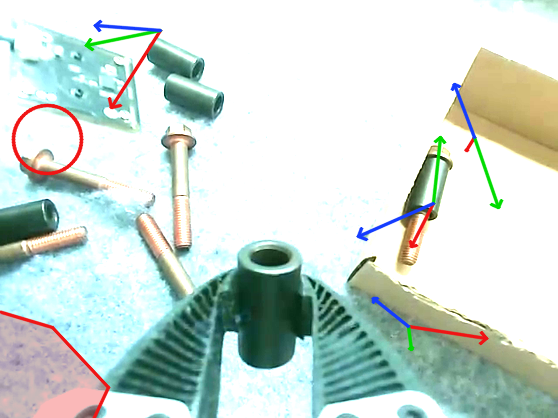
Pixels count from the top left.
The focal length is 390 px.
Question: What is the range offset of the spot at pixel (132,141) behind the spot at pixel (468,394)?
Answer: Along the optical axis, the spot at pixel (132,141) lies beyond the spot at pixel (468,394) by 45 millimeters.

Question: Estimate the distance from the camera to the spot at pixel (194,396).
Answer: The range from the camera to the spot at pixel (194,396) is 79 millimeters.

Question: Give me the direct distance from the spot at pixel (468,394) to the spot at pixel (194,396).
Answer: The direct distance between the spot at pixel (468,394) and the spot at pixel (194,396) works out to 172 millimeters.

